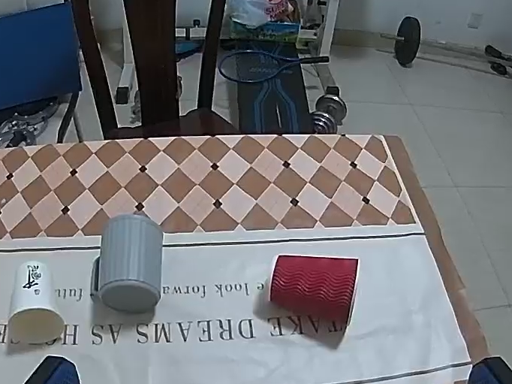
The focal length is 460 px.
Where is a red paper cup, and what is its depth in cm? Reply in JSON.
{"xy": [308, 285], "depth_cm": 57.1}
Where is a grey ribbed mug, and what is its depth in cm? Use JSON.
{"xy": [124, 282], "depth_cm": 53.2}
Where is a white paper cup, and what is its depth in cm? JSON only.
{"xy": [33, 322], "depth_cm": 51.3}
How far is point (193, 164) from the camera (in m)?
0.781
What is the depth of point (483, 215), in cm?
185.0
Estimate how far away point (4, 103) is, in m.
1.261
